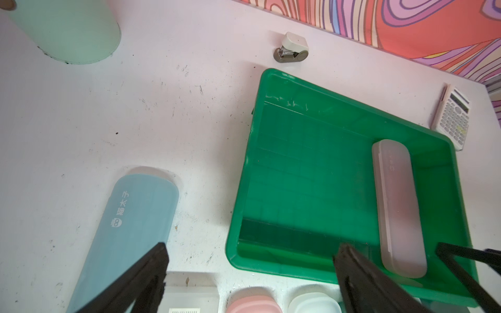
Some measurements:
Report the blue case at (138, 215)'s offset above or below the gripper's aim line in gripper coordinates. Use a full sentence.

The up/down offset of the blue case at (138, 215) from the tool axis, in the end effector's frame, is 6.8 cm down.

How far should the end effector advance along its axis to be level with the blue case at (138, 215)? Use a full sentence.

The approach-axis offset between the TCP and the blue case at (138, 215) is 9.3 cm.

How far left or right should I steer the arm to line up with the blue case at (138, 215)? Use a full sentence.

Measured left/right from the fingertips, the blue case at (138, 215) sits 13.5 cm to the left.

